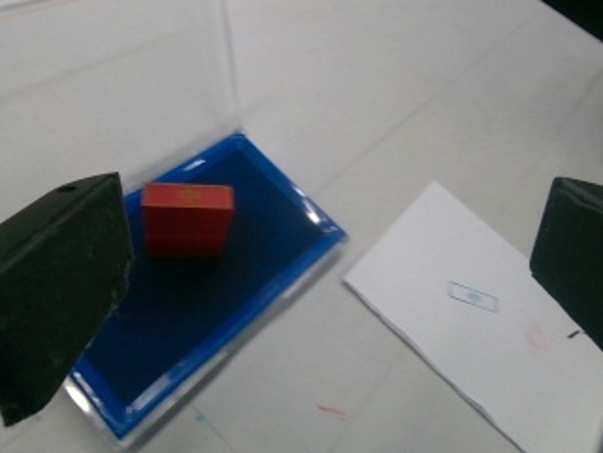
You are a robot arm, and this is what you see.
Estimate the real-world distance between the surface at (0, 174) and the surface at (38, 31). The surface at (38, 31) lies at a distance from the surface at (0, 174) of about 65 mm.
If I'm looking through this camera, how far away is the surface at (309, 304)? The surface at (309, 304) has a depth from the camera of 203 mm.
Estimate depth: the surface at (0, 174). The distance between the camera and the surface at (0, 174) comes out to 180 mm.
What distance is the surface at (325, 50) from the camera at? The estimated depth of the surface at (325, 50) from the camera is 311 mm.
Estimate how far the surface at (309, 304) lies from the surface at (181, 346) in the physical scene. The estimated distance from the surface at (309, 304) to the surface at (181, 346) is 66 mm.
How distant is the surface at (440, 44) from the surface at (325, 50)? The surface at (440, 44) lies at a distance from the surface at (325, 50) of about 118 mm.
